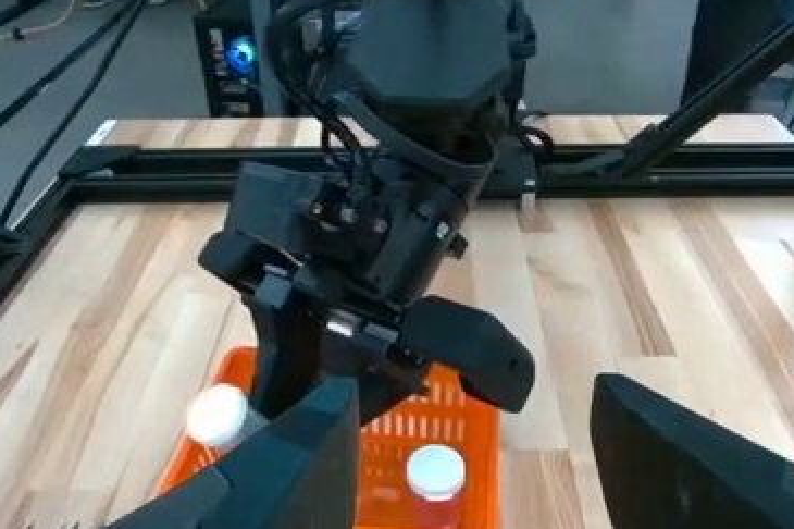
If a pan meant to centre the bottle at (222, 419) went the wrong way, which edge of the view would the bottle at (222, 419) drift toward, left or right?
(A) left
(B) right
A

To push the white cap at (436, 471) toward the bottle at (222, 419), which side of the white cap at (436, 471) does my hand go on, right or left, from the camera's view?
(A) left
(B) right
B

